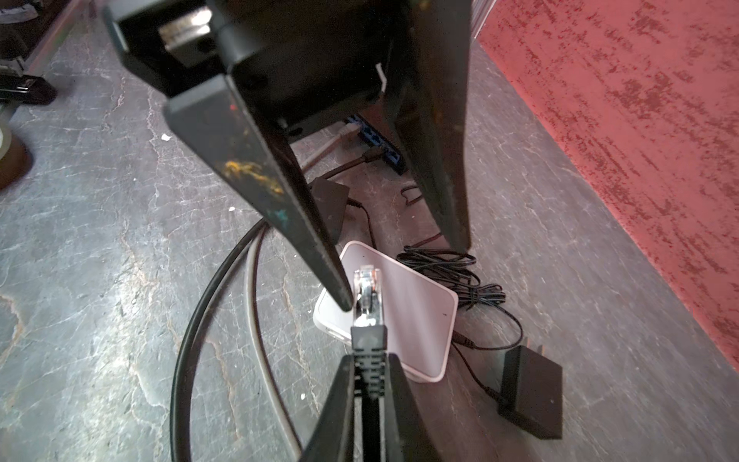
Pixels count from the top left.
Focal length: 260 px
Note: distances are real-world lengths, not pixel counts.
Compute the norm of the vector from point column 292, row 193 to point column 558, row 188.
Answer:
about 0.450 m
How far is it from point column 499, row 246 over to point column 214, row 427?
Answer:
about 0.298 m
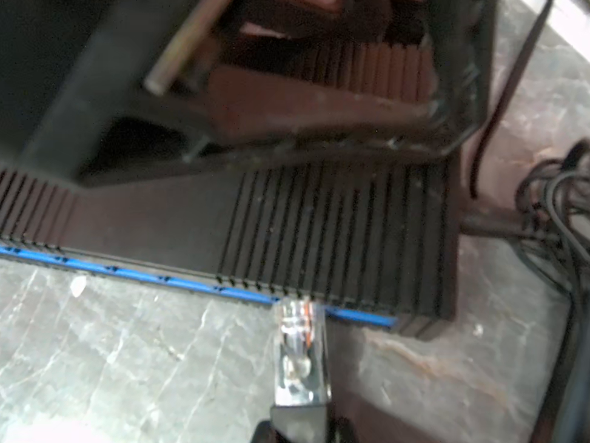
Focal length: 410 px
Compute the norm of the vector from point column 576, row 287 to point column 575, row 102.
Answer:
about 0.058 m
How far is it from point column 247, row 261 over to point column 240, row 214?
Answer:
about 0.011 m
